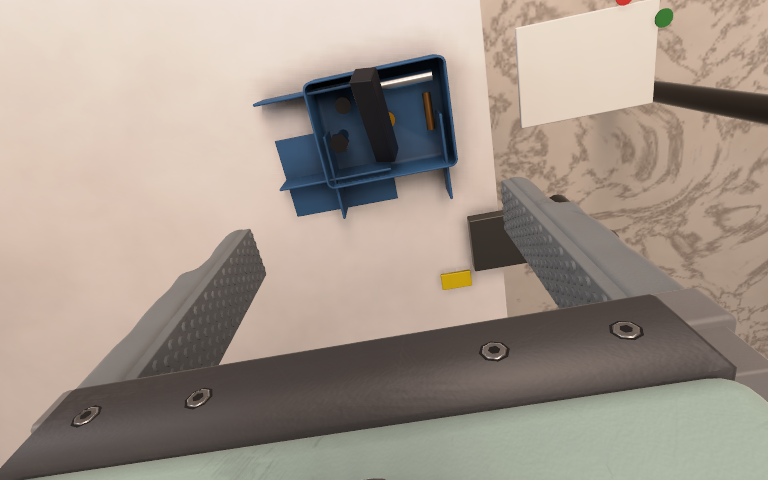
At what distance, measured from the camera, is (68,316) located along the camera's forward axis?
0.733 m

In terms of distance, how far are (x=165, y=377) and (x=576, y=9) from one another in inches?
57.12

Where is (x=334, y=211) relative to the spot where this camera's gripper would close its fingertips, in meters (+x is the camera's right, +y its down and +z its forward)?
(-0.075, -0.040, 0.464)

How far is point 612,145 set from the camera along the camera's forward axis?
4.491ft

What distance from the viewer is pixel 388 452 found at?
53 mm

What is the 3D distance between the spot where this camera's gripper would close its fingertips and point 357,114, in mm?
436

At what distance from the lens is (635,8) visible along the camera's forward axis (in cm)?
52.6

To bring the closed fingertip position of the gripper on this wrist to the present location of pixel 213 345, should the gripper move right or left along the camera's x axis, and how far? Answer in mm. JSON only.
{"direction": "left", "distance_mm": 53}

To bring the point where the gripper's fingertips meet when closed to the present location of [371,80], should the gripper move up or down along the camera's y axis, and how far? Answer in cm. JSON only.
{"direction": "up", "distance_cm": 18.0}

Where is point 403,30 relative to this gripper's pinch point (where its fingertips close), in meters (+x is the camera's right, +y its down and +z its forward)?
(0.028, -0.269, 0.358)

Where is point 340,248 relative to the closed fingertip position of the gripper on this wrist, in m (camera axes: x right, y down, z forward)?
(-0.068, 0.019, 0.491)

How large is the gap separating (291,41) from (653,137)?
128.9 cm

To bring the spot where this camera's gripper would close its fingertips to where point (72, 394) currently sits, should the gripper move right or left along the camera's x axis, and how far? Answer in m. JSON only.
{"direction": "left", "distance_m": 0.057}

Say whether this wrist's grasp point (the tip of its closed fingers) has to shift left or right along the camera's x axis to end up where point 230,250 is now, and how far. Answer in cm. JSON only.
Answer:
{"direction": "left", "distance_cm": 5.8}

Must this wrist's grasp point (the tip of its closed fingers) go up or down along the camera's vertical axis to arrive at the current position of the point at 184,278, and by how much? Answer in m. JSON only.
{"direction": "down", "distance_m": 0.018}

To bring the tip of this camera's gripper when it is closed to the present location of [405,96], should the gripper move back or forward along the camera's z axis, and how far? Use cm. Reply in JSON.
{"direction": "forward", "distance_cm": 38.9}

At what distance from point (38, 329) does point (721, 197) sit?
194.6cm

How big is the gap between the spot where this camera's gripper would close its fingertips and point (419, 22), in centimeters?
45.2

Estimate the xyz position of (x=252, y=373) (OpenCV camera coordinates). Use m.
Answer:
(-0.023, 0.024, 0.074)

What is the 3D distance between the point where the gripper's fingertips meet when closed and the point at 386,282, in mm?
523
